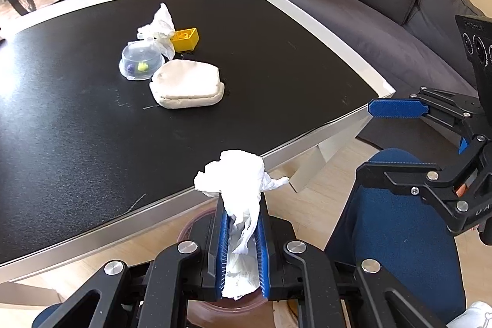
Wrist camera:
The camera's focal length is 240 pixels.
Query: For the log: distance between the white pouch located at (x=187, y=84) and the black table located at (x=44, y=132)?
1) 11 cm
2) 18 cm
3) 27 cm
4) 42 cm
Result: 2)
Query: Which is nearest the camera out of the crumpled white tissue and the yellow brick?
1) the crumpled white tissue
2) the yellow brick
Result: 1)
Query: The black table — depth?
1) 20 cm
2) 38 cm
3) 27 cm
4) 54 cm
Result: 1)
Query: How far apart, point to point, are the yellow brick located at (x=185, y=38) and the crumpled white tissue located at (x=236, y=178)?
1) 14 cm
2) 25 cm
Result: 2)
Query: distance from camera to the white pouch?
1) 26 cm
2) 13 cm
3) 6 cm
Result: 1)
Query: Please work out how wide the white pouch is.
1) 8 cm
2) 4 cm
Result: 1)
